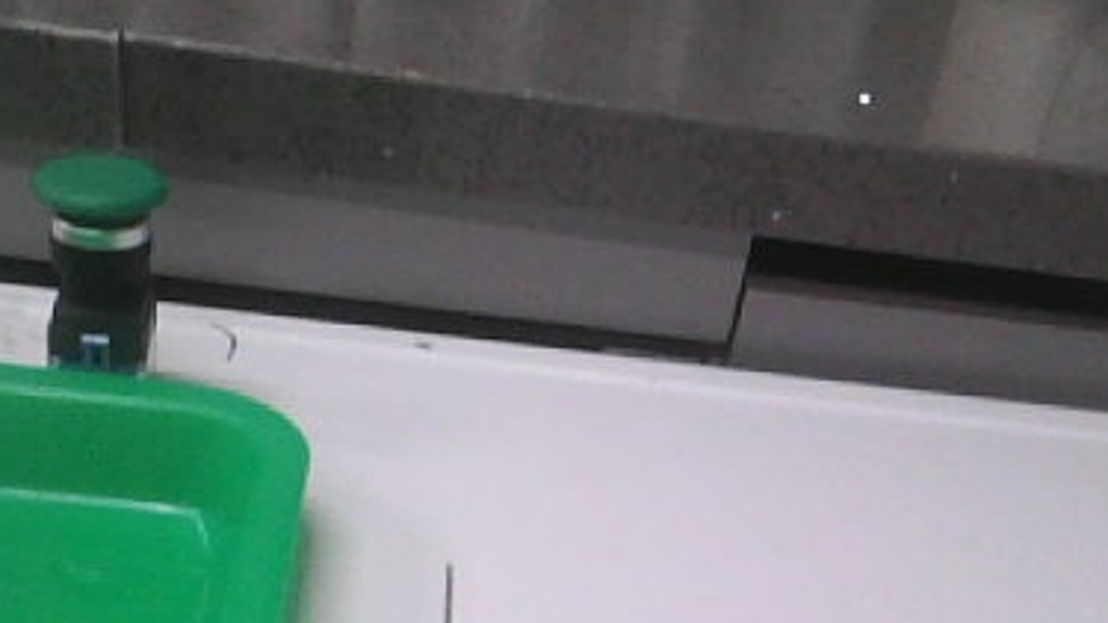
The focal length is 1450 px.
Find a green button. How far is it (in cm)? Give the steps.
Location: (98, 190)
Edges: (36, 190), (166, 190)
Size in pixels = 166 - 36 = 130 px
Actual size ≈ 3.6 cm
Depth = focal length * actual size / size in pixels = 1450 * 3.6 / 130 = 40.2 cm
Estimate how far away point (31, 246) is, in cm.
52.9
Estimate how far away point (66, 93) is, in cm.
48.6
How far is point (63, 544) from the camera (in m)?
0.397
